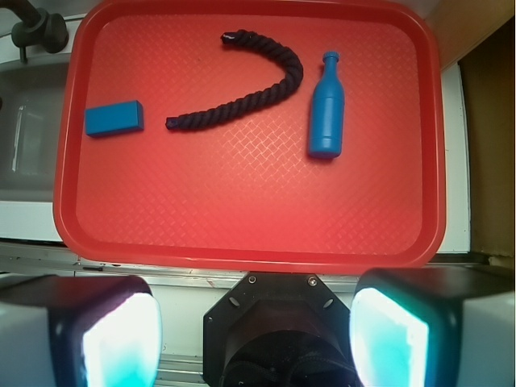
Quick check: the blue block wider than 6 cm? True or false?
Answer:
false
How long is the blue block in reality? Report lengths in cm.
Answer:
6.6 cm
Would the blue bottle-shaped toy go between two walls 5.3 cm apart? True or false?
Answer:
true
